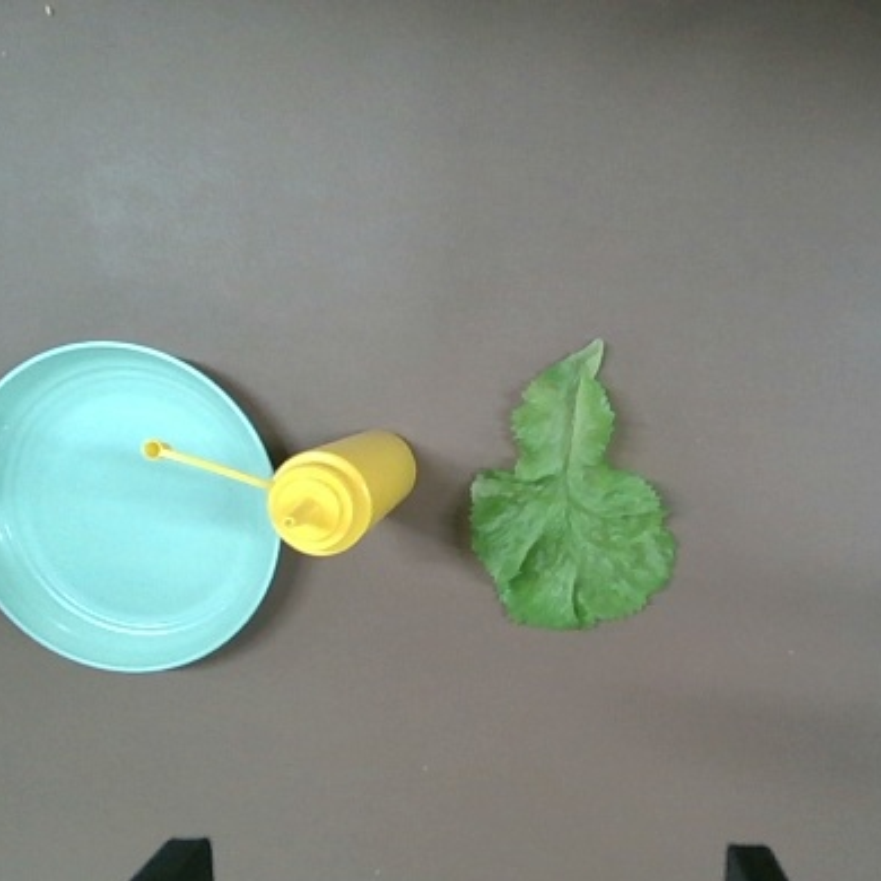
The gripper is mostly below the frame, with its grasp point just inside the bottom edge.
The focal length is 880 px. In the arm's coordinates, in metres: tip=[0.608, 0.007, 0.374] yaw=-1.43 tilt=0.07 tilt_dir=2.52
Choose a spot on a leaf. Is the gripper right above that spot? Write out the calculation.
Leaf: pixel (574, 509)
Where the gripper would land: (540, 543)
Error right in the picture ≈ 0.020 m
Error up in the picture ≈ 0.021 m
Picture right, in the arm's axes = (cos(yaw), sin(yaw)) = (cos(-1.43), sin(-1.43)) = (0.140, -0.990)
Picture up, in the arm's axes = (-sin(yaw), cos(yaw)) = (0.990, 0.140)
Move = error right · picture right + error up · picture up = 0.020 · (0.140, -0.990) + 0.021 · (0.990, 0.140) = (0.024, -0.017) m
Goal = tip + move = (0.608, 0.007) + (0.024, -0.017) = (0.632, -0.010) m
Distance to move = √(0.024² + (-0.017)²) = 0.029 m
Lined up (within 0.02 m)? 0.029 ≥ 0.02, so no
